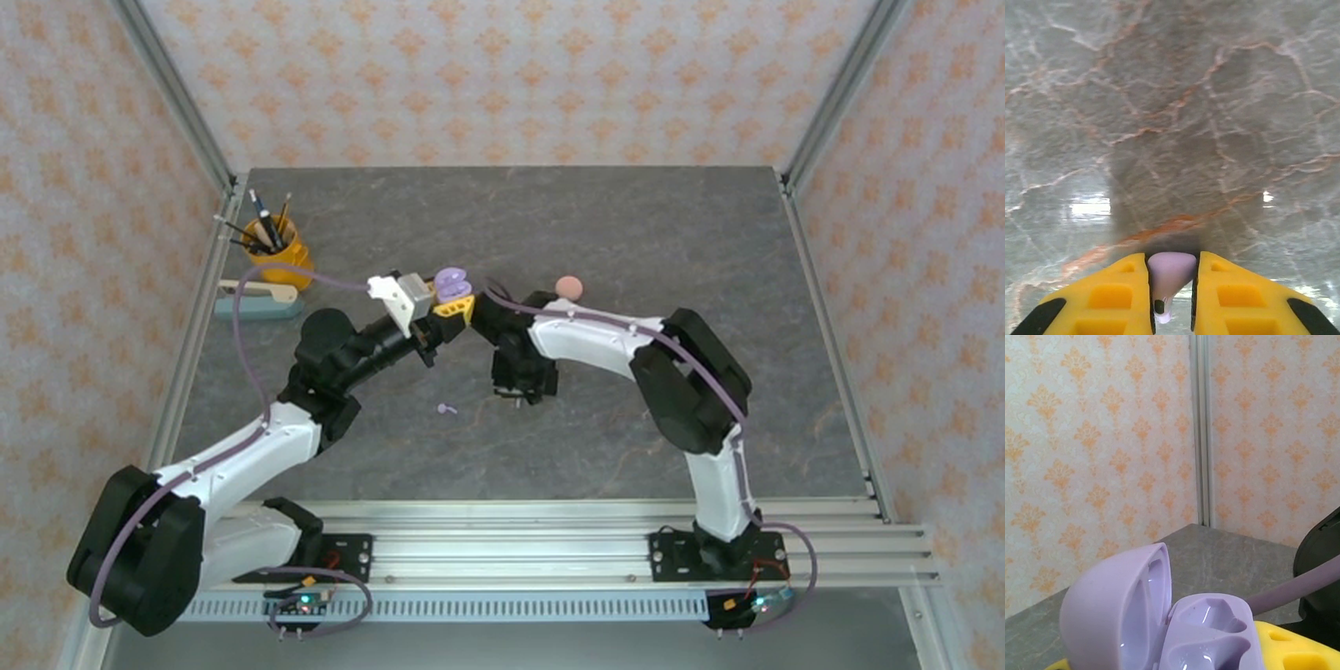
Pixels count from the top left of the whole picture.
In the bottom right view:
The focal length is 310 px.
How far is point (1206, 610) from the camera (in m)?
0.081
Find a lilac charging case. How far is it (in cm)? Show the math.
Position in the image: (1206, 661)
Endpoints: (1060, 627), (1253, 627)
Apparent size = 1253 − 1060 = 193 px
Physical size ≈ 4.1 cm
Distance from the camera = focal length × physical size / apparent size = 310 × 4.1 / 193 = 6.6 cm
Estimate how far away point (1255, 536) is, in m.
0.881
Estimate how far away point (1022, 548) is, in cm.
53.3
